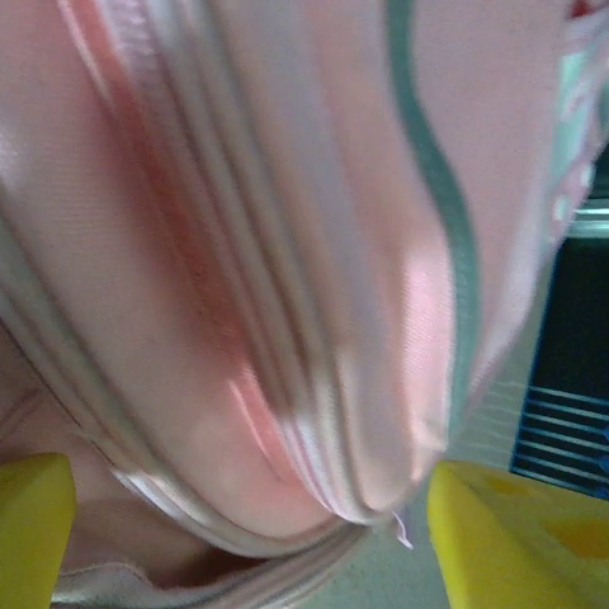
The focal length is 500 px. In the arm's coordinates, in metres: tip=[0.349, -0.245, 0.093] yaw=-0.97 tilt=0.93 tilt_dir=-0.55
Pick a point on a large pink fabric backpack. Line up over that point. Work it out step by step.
Large pink fabric backpack: at (215, 250)
Spot straight below the gripper: (198, 463)
Gap right in the image ≈ -0.004 m
Gap up in the image ≈ 0.044 m
Image right, in the arm's axes = (cos(yaw), sin(yaw)) = (cos(-0.97), sin(-0.97)) = (0.565, -0.825)
Image up, in the arm's axes = (-sin(yaw), cos(yaw)) = (0.825, 0.565)
Move = gap right × image right + gap up × image up = -0.004 × (0.565, -0.825) + 0.044 × (0.825, 0.565) = (0.034, 0.028) m
Goal = tip + move = (0.349, -0.245) + (0.034, 0.028) = (0.383, -0.217) m
Distance to move = √(0.034² + 0.028²) = 0.044 m
Already lined up (within 0.02 m)? 0.044 ≥ 0.02, so no
